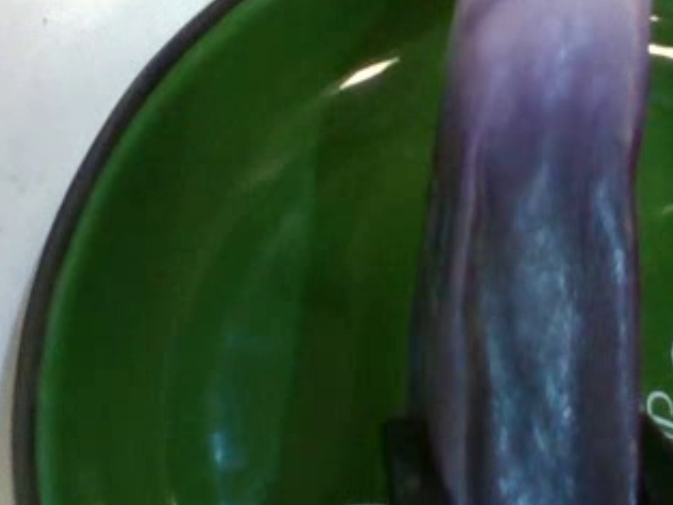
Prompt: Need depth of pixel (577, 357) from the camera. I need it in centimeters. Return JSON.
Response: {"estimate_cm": 16.1}

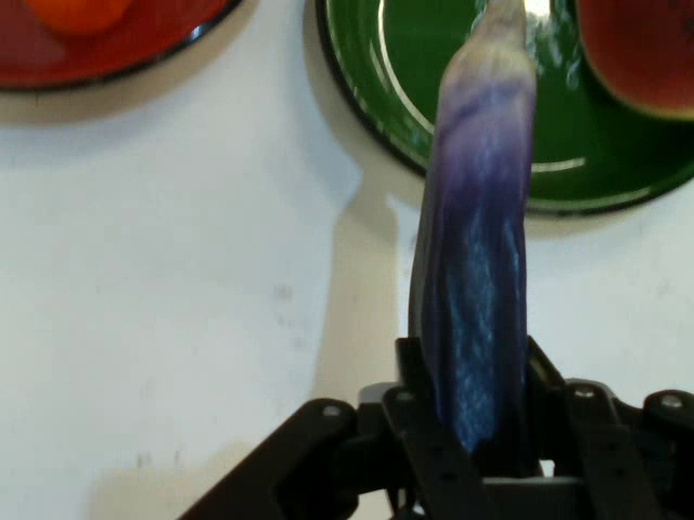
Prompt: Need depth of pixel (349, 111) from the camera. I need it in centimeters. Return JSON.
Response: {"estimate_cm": 34.7}

